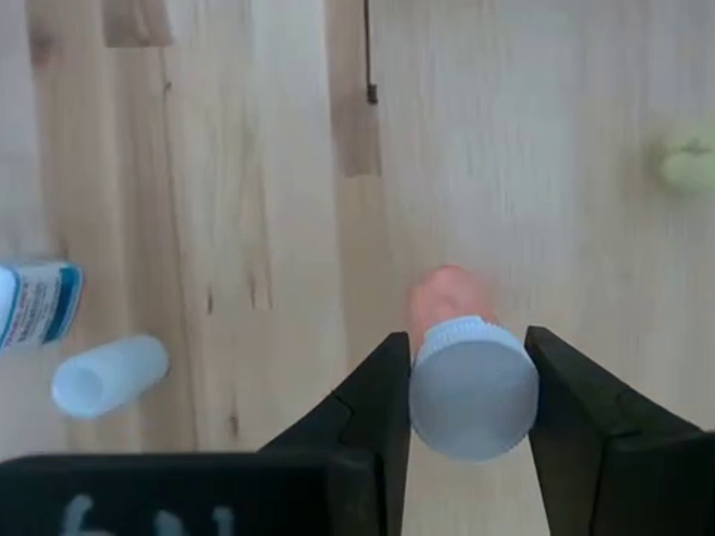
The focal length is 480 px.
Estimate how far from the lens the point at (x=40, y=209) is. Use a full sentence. The distance between the lens and the point at (x=40, y=209) is 12.3 inches.
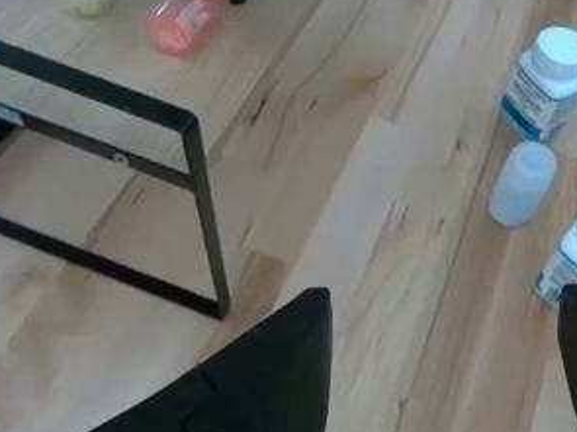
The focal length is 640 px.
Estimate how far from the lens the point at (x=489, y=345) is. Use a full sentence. The distance between the lens and the point at (x=489, y=345) is 15.6 inches.
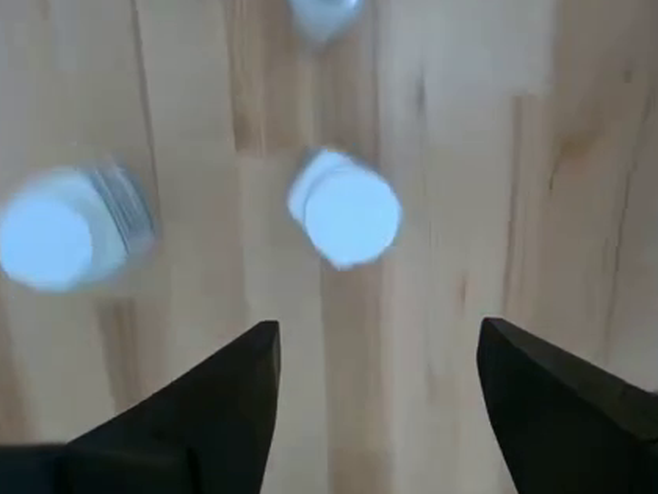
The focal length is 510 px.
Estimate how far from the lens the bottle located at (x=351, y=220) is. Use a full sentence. The distance between the lens and the bottle located at (x=351, y=220) is 8.2 inches.
